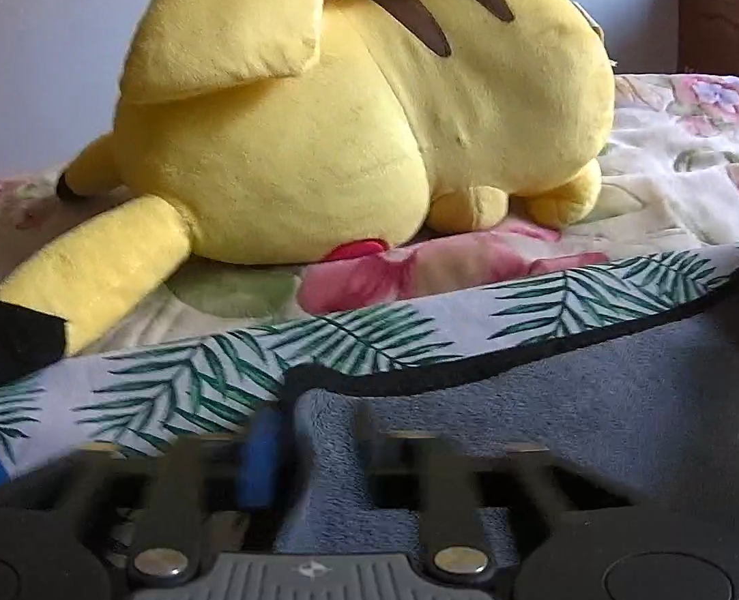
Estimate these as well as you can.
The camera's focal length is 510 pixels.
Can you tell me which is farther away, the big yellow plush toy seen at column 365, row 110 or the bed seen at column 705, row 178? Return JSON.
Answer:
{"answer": "bed"}
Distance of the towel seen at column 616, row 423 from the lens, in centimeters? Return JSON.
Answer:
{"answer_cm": 17.7}
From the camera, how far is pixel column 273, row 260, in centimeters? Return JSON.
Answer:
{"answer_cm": 30.8}
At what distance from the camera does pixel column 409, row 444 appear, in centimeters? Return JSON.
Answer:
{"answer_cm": 9.9}
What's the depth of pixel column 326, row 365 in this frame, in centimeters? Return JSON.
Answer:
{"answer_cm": 22.5}
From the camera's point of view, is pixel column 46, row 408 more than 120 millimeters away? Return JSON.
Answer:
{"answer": true}
